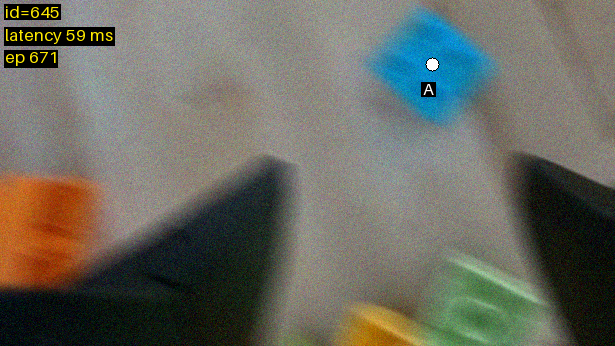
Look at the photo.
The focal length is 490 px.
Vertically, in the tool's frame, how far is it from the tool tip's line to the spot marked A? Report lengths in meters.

0.004 m up

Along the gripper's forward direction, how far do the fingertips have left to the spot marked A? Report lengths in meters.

0.082 m

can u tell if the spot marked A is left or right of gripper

right

